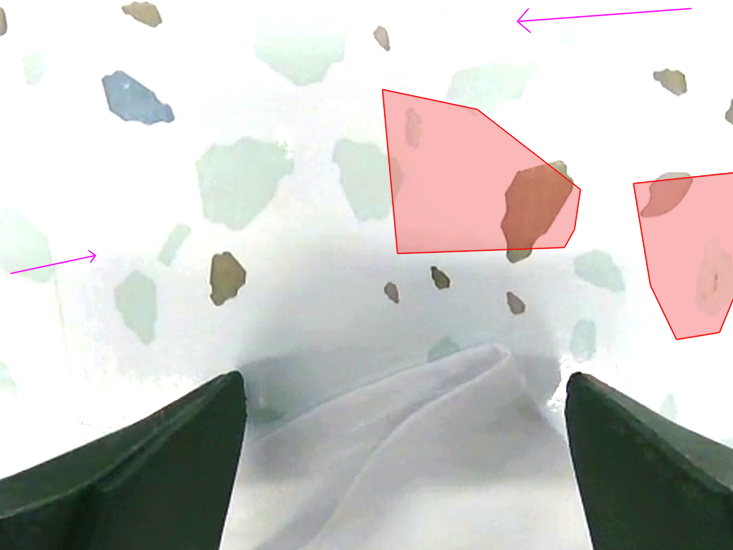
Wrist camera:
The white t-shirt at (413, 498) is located 33 mm from the end effector's fingertips.
